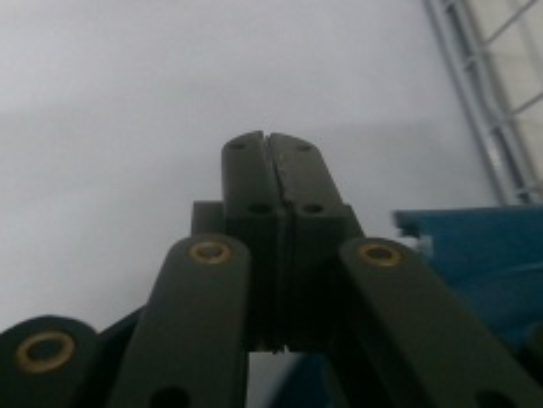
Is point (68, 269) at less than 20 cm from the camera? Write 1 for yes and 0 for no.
1
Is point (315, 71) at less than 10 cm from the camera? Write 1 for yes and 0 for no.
0
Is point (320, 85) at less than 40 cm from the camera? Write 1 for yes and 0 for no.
1
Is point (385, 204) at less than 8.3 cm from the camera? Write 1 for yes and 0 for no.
0
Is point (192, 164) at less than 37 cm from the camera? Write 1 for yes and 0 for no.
1
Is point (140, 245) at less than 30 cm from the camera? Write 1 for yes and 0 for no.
1
